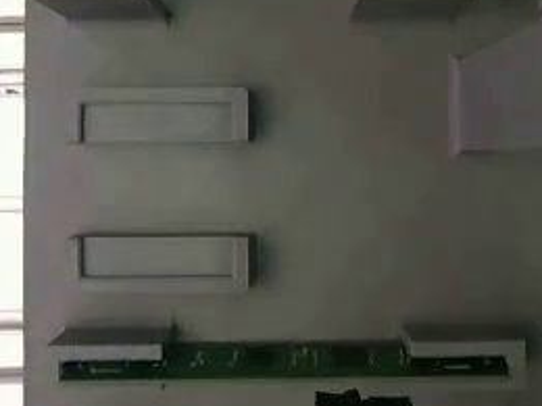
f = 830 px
**Question:** How much distance separates the camera from the grey fixture located at <336, 167>, in cm? Digits only.
**Answer:** 27.2

**Question:** I'd like the distance from the camera to the point at <376, 238>. Give it in cm. Digits only.
**Answer:** 27.4

**Question:** Distance of the point at <119, 9> from camera < 60 centimetres? Write 1 for yes and 0 for no.
**Answer:** 1

**Question:** Guess how far the point at <36, 365> is from the lens. Give it in cm. Digits only.
**Answer:** 28.0

